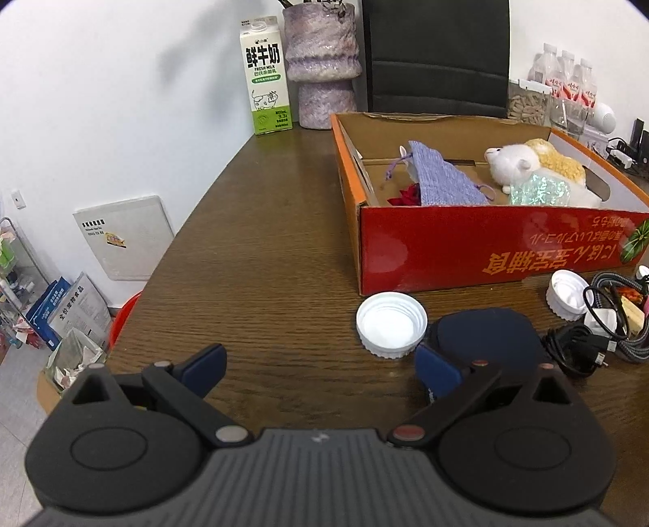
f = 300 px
**depth of the purple knitted pouch at pixel column 442, row 178
[centimetres] Just the number.**
24.3

**In the actual world, the dark blue pouch at pixel column 483, row 337 is how far from the milk carton at pixel column 266, row 77 (centimetres)? Just the number.**
52.8

**Tell me how far it is between the plush sheep at pixel column 523, row 162 and the red cardboard box at pixel column 487, row 251. [centimetres] Just the number.**
18.5

**Need to know how much deeper the purple vase at pixel column 323, row 65 is than the white lid at pixel column 392, row 324. [centimetres] Just the number.**
24.8

**Give an estimate of the distance between the purple vase at pixel column 323, row 65 and the white lid at pixel column 392, row 324. [centimetres] Just the number.**
44.5

**Estimate the real-world distance between the surface at column 215, row 301 and the purple knitted pouch at pixel column 442, row 178. [centimetres] Just the number.**
21.4

**Find which of the dark blue pouch at pixel column 483, row 337 and the milk carton at pixel column 266, row 77 lies farther from the camera.**
milk carton

**Find the depth of the plush sheep at pixel column 523, row 162. [centimetres] Just the number.**
26.7

